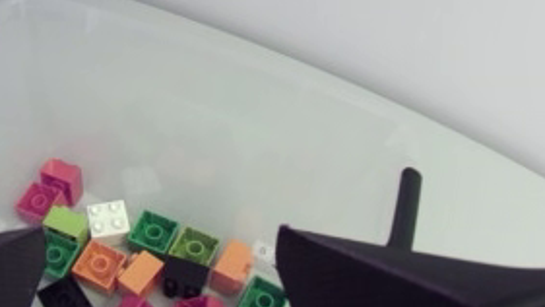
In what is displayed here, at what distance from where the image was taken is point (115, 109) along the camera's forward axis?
294 millimetres

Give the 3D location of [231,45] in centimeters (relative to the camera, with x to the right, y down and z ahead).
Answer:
(-5.0, -13.8, 55.4)

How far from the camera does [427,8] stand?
1.507 feet

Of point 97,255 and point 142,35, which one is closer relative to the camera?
point 142,35

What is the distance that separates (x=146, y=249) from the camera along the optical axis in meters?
0.318

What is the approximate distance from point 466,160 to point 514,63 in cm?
12.7

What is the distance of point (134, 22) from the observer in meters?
0.254

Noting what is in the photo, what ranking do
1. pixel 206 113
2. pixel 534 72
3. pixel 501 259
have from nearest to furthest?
1. pixel 206 113
2. pixel 501 259
3. pixel 534 72

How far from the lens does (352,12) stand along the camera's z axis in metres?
0.499

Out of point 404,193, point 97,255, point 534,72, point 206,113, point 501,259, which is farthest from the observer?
point 534,72

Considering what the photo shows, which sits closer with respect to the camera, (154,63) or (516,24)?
(154,63)

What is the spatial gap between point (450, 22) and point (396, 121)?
0.290 m

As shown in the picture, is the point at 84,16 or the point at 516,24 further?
the point at 516,24

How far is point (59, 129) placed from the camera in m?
0.326

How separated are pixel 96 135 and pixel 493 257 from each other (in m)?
0.400

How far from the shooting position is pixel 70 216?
0.313 m

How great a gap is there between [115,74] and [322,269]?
23.0 cm

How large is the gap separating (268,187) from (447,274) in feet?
0.755

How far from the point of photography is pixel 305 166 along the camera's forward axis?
0.893 ft

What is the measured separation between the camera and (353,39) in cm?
52.2

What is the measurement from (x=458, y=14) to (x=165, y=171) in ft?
1.181

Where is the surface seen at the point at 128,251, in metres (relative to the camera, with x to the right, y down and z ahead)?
(-0.113, 0.081, 0.337)

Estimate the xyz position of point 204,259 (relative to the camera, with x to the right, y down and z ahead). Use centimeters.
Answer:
(-5.1, 8.3, 33.6)
